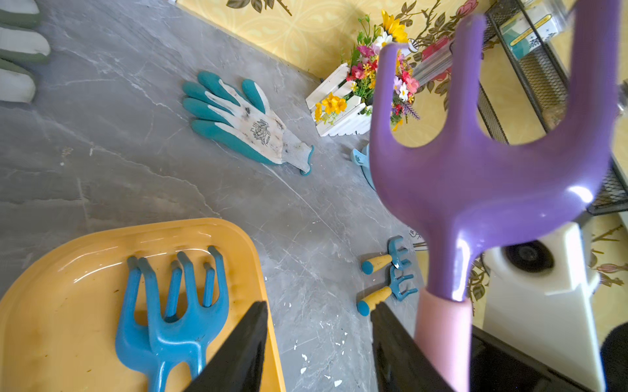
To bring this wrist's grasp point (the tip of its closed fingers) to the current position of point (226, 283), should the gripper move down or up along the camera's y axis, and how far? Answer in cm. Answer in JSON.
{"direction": "down", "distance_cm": 4.7}

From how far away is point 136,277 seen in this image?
196 millimetres

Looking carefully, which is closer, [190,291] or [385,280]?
[190,291]

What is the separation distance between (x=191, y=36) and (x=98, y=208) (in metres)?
0.280

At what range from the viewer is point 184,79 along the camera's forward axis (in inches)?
12.38

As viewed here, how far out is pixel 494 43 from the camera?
22.31 inches

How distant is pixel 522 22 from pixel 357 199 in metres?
0.478

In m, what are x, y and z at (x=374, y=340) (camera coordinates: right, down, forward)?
(0.026, 0.062, 0.096)

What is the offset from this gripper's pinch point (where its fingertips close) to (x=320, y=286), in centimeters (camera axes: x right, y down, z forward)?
(0.8, 9.9, 26.6)

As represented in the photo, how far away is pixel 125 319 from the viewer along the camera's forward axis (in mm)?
185

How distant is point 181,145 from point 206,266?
147 mm

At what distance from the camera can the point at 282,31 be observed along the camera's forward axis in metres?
0.465

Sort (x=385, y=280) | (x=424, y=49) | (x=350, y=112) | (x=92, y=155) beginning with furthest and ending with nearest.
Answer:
1. (x=424, y=49)
2. (x=385, y=280)
3. (x=350, y=112)
4. (x=92, y=155)

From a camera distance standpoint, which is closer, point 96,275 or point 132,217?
point 96,275

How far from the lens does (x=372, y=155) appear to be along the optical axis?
0.091 m

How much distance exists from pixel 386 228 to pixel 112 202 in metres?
0.526

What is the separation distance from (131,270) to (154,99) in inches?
7.75

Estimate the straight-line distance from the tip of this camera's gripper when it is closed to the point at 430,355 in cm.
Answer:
4.4

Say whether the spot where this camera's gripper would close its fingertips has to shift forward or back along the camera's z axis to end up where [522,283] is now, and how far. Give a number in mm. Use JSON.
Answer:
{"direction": "forward", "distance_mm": 27}

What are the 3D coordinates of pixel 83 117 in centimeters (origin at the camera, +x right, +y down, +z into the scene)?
(-23.8, -6.9, 22.4)

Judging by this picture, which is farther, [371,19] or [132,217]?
[371,19]

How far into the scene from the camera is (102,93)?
0.242 m

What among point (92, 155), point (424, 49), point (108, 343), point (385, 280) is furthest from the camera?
point (424, 49)

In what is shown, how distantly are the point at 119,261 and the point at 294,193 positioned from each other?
0.242 m

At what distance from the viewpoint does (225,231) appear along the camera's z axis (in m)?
0.229

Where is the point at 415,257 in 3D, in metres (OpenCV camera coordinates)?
(0.288, 0.182, 0.631)

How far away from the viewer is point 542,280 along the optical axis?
11.5 cm
